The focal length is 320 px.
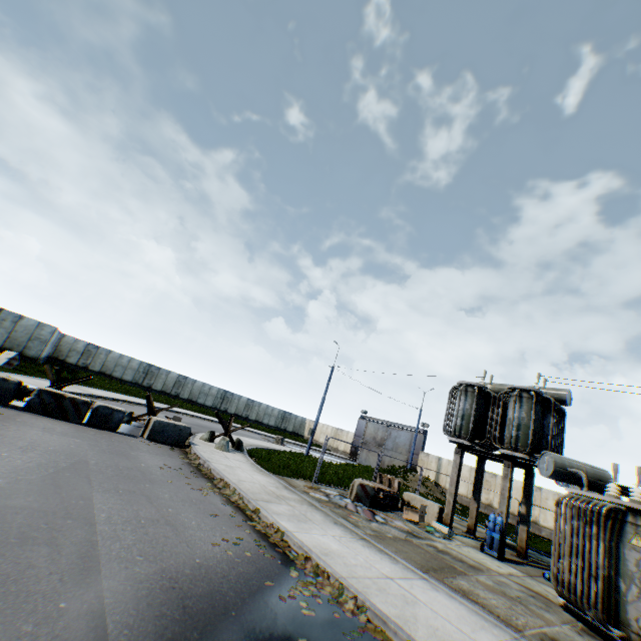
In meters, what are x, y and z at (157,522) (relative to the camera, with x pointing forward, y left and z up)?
(6.05, 3.07, -3.81)

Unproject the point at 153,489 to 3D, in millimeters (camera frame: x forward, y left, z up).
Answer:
(7719, 4016, -4064)

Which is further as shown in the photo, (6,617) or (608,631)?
(608,631)

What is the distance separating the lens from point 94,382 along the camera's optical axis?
91.8ft

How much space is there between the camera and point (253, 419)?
1956 inches

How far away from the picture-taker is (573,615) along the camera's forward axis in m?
8.10

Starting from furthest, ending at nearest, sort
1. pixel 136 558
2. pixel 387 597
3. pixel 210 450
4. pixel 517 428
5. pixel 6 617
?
1. pixel 210 450
2. pixel 517 428
3. pixel 387 597
4. pixel 136 558
5. pixel 6 617

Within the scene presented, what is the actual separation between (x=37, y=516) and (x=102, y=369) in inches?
1585

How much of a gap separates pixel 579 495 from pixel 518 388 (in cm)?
552

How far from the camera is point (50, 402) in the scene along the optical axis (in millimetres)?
11539

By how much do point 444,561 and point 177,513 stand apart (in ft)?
24.4

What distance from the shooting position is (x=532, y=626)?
650 cm

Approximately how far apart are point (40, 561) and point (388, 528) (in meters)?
9.81

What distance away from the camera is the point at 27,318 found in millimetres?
25672

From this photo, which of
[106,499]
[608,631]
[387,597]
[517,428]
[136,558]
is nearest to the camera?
[136,558]

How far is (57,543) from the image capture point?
4.41 meters

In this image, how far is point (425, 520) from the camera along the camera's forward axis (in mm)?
14453

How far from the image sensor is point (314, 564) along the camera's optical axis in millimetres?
6207

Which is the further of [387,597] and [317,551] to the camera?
[317,551]

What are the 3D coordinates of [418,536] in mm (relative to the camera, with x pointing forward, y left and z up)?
(11102, -3383, -7476)

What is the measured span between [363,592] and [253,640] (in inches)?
95.9

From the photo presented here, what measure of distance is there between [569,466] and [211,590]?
34.9 ft

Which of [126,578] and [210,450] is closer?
[126,578]
